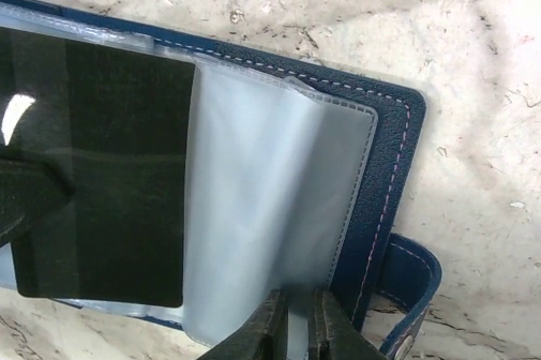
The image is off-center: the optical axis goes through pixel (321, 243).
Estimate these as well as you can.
**How far is the grey credit card from the fingertips along the camera's axes (x forward, y right, z down)? Express x, y, z in cm as the signed offset from the fingertips to it.**
(-2.2, -5.6, -5.8)

